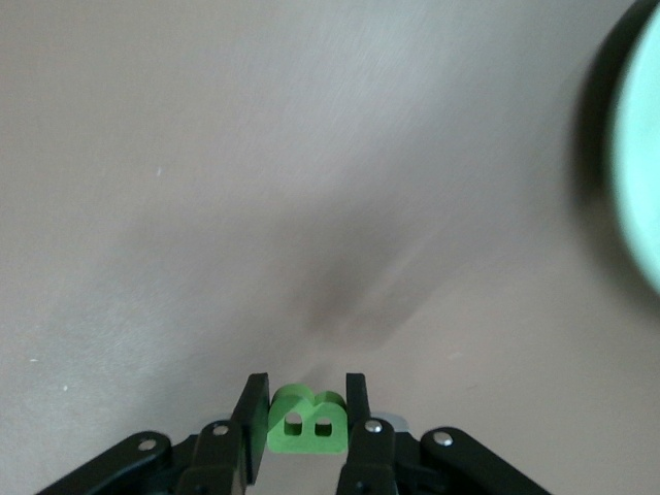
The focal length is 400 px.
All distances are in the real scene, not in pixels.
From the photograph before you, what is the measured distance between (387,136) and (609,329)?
0.159 metres

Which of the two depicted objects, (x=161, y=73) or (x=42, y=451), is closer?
(x=161, y=73)

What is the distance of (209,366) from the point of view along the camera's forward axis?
0.669 feet

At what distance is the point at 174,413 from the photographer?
0.679 feet

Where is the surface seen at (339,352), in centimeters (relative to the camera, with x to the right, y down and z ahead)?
(0.4, 5.3, 20.7)

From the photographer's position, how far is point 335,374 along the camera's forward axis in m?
0.209

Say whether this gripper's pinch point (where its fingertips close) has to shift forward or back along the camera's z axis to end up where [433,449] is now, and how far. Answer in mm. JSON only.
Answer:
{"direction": "back", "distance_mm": 60}

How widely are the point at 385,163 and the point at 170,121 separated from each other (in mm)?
101

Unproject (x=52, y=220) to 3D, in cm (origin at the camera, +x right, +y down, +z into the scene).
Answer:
(-13.2, -1.4, 18.6)

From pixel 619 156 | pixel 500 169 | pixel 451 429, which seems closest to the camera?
pixel 451 429

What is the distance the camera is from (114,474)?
0.315ft

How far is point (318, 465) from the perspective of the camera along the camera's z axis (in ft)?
0.715

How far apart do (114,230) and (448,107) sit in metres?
0.169

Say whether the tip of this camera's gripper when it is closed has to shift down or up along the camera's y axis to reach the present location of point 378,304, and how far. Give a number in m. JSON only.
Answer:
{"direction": "up", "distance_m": 0.031}

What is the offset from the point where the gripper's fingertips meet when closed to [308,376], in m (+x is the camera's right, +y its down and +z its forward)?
(-0.001, 0.007, 0.044)

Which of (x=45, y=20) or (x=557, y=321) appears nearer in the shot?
(x=45, y=20)

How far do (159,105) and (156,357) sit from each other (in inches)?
4.82

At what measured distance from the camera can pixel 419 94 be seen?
187 mm

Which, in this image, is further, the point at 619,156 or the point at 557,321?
the point at 557,321

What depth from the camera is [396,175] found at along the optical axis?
0.193 meters

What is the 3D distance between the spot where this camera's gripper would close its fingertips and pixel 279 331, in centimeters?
4.6

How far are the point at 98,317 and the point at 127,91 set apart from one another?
109mm

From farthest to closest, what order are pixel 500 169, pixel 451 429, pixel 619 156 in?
pixel 500 169, pixel 619 156, pixel 451 429

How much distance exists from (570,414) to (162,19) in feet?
0.949

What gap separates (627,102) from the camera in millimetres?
167

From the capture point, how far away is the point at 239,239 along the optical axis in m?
0.194

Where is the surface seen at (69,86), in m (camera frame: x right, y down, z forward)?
(-0.117, -0.073, 0.177)
